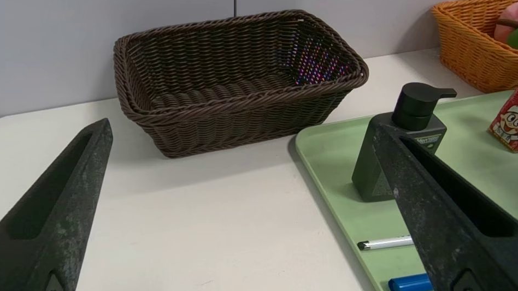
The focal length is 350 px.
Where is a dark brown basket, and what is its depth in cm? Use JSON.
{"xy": [233, 81], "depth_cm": 56.6}
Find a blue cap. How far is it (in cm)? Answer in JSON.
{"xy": [410, 284], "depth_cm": 30.6}
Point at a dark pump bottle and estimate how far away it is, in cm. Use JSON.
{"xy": [412, 117], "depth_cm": 31.8}
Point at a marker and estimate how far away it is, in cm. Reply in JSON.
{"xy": [400, 241], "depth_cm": 34.6}
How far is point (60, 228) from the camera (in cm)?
8.1
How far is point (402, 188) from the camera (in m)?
0.107
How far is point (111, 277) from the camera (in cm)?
34.4
